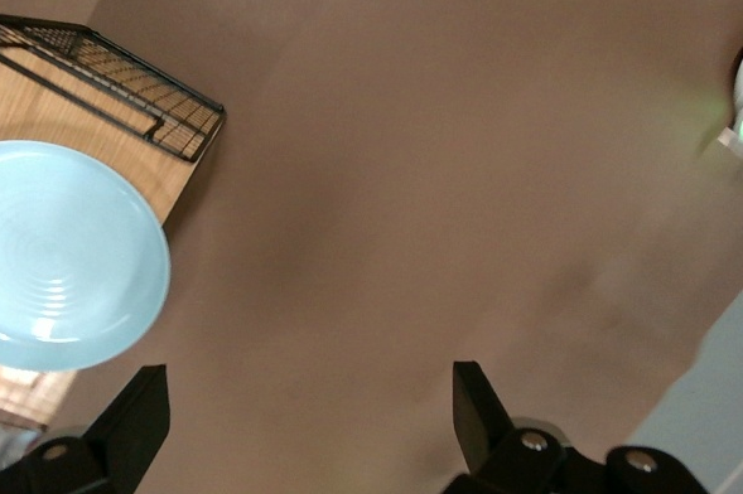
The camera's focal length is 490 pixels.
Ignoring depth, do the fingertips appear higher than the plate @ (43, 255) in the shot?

no

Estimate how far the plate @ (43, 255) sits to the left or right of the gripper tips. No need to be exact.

22 cm to the left

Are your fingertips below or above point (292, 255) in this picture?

below

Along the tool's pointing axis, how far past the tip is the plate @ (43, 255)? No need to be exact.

21 cm

